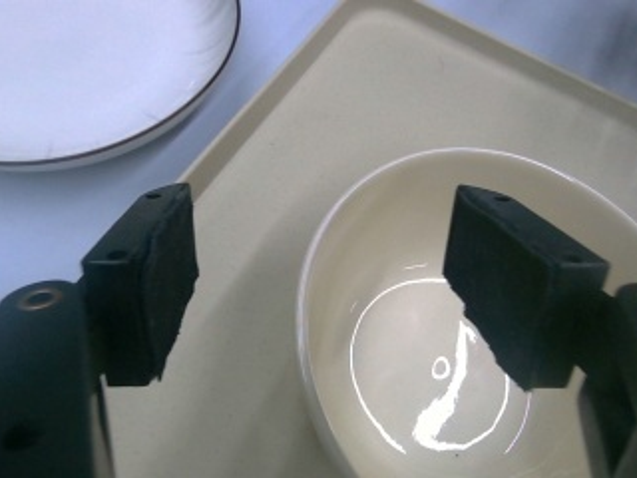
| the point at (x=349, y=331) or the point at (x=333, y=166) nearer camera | point at (x=349, y=331) |
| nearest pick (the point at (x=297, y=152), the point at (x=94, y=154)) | point at (x=94, y=154) |
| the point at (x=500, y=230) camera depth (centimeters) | 8.3 |
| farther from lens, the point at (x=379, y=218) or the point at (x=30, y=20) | point at (x=30, y=20) |
